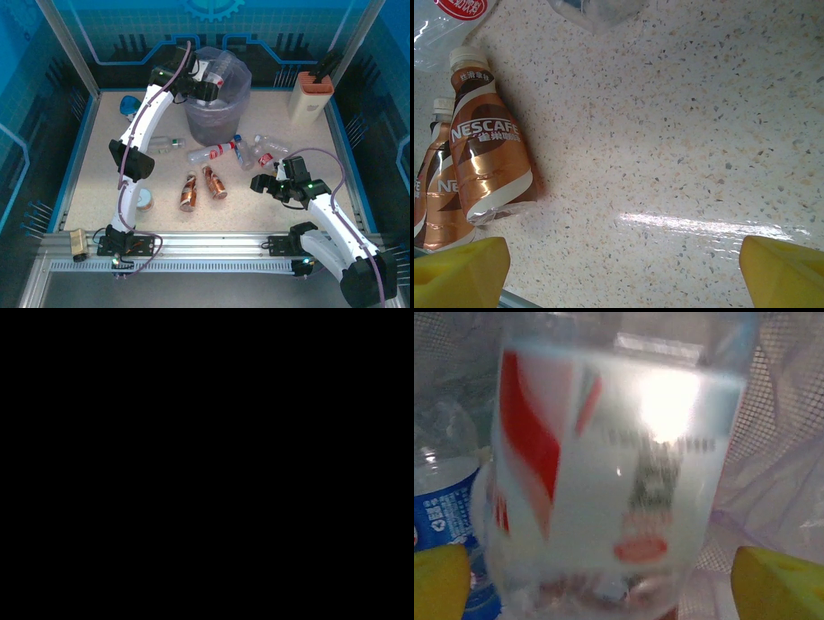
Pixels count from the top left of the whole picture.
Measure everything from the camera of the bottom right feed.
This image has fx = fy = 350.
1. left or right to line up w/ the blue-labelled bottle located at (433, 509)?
left
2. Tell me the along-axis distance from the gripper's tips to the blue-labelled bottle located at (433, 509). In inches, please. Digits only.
3
